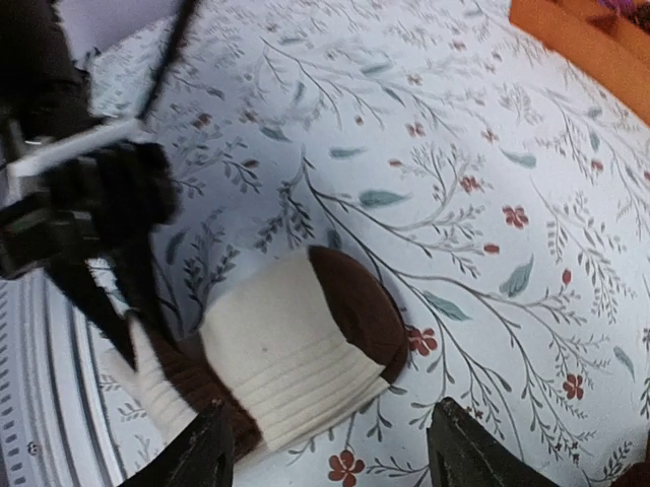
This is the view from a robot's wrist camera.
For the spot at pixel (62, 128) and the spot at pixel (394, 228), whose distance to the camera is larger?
the spot at pixel (394, 228)
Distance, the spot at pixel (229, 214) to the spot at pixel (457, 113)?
roughly 18.1 cm
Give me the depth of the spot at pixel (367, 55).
roughly 28.9 cm
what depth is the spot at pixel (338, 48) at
roughly 30.1 cm
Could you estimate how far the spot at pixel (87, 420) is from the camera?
roughly 16.2 cm
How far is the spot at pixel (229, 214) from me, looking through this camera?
roughly 22.0 cm
